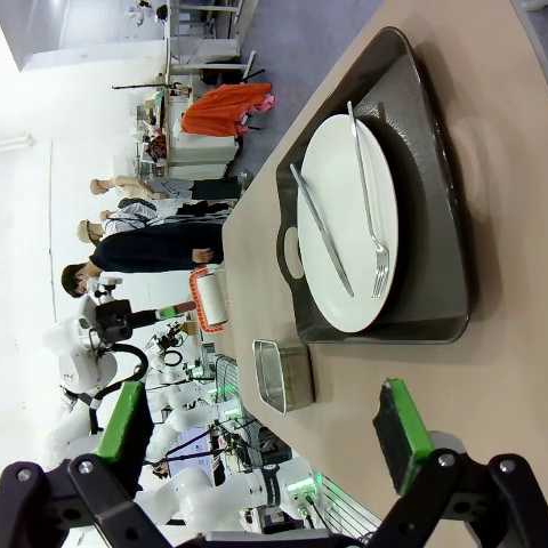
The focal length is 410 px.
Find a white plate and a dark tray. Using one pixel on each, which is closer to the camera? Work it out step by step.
White plate: pixel (330, 170), depth ≈ 51.1 cm
Dark tray: pixel (426, 308), depth ≈ 37.6 cm
Depths: 37.6 < 51.1
Answer: dark tray
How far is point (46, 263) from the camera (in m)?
4.08
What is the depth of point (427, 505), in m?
0.08
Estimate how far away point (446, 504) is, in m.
0.08
